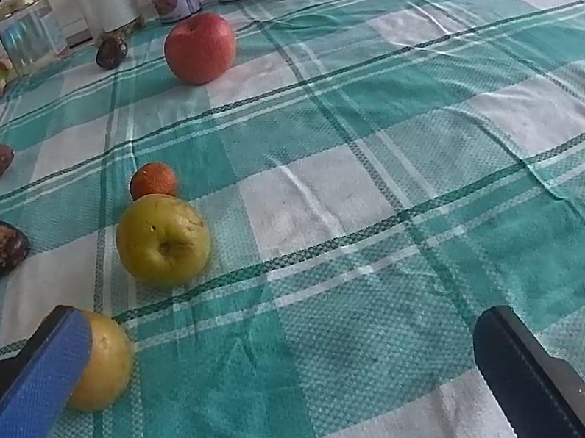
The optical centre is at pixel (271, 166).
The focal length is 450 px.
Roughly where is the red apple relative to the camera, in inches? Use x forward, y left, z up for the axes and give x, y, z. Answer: (15.2, 2.8, 4.7)
